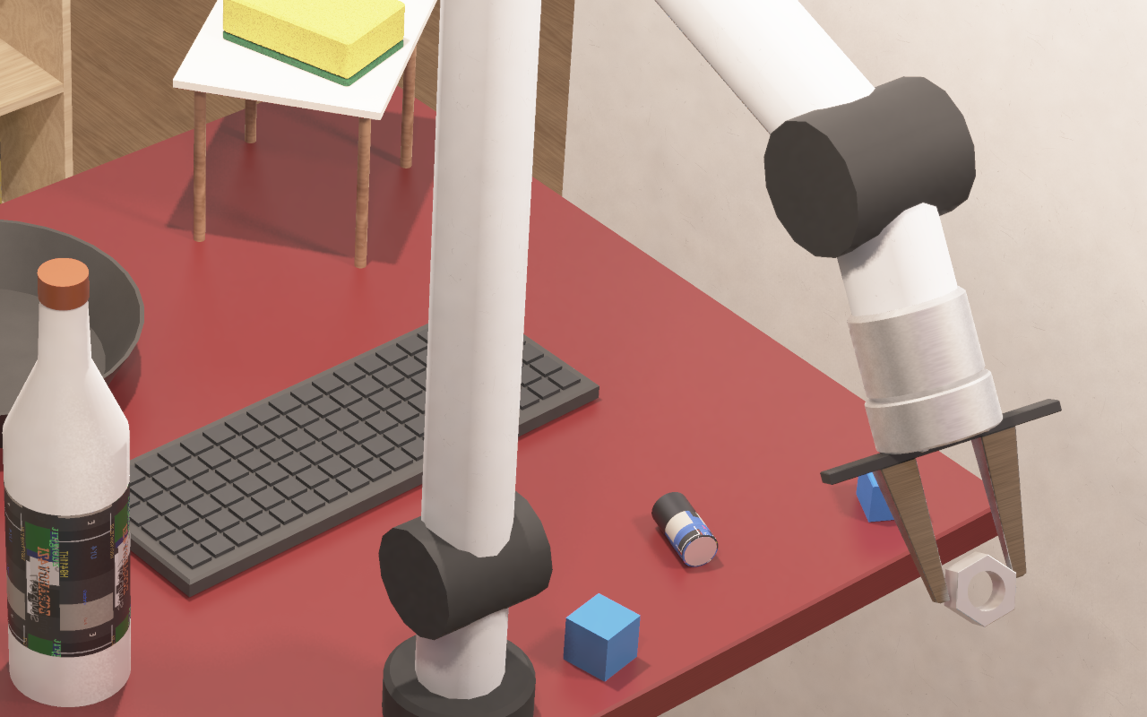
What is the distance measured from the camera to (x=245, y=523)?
2707 mm

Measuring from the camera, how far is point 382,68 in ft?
9.63

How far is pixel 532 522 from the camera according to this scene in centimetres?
250.2

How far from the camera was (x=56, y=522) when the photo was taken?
248.4cm

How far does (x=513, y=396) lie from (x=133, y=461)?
421 millimetres

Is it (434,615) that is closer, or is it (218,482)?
(434,615)

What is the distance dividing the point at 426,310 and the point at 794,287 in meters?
0.44

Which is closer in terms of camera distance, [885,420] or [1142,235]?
[885,420]

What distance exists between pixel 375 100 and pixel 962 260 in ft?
1.62

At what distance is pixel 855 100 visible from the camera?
2.06m

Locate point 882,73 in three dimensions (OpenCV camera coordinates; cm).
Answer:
(23.2, -21.4, 310.8)

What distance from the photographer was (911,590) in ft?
10.83

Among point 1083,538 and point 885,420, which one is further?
point 1083,538

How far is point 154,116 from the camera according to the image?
4.86m

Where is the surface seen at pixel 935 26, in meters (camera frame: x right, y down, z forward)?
(0.267, -0.245, 3.042)

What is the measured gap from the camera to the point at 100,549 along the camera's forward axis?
250.6 cm

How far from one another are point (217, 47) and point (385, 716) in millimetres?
601
